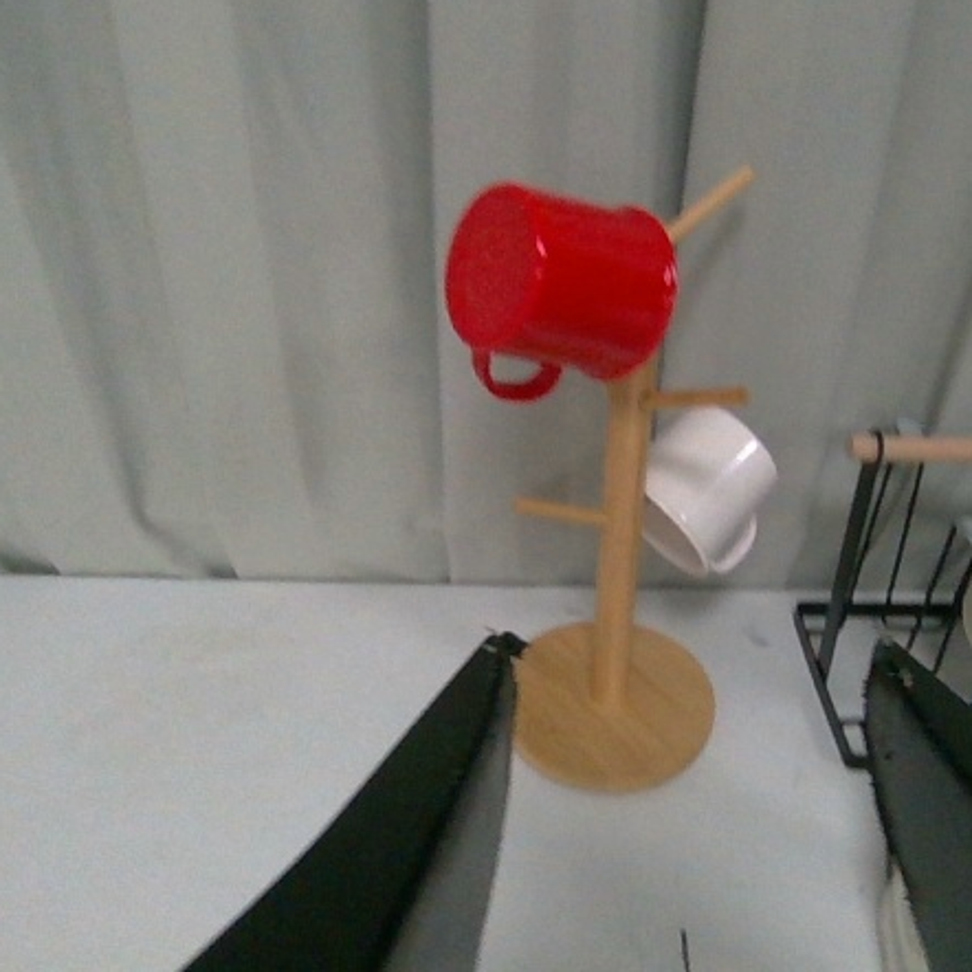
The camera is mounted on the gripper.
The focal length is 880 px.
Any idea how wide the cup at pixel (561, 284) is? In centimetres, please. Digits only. 8.9
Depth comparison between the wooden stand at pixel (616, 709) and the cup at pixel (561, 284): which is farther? wooden stand
